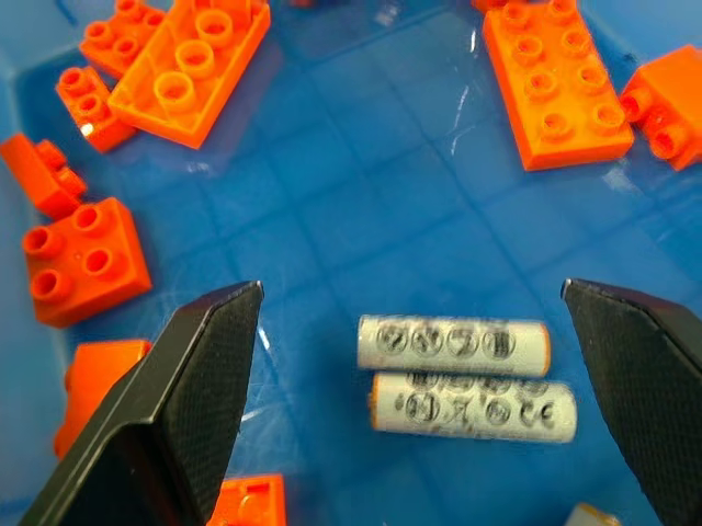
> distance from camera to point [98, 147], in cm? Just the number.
14.9
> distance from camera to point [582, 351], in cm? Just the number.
9.6
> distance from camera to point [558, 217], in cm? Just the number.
13.5
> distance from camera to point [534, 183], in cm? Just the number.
14.0
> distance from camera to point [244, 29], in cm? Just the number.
16.1
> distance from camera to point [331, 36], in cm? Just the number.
16.5
